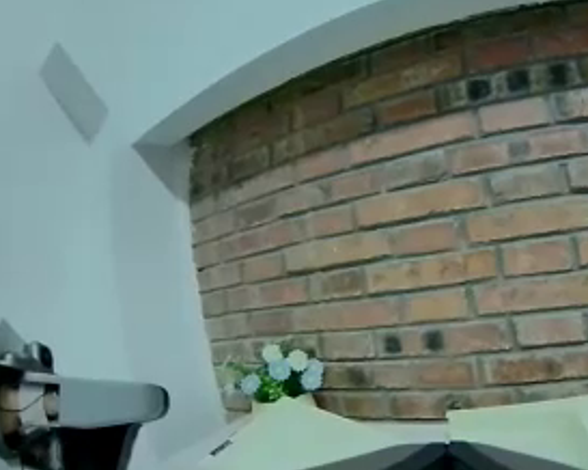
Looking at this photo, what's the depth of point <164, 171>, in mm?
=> 893 mm.
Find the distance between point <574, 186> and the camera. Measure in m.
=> 0.351 m.
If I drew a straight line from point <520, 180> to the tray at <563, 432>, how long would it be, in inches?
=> 15.1 in.
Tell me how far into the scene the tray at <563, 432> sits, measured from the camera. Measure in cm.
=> 27.4 cm.
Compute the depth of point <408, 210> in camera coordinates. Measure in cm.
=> 52.5 cm.
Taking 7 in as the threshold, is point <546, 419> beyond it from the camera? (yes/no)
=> Yes.
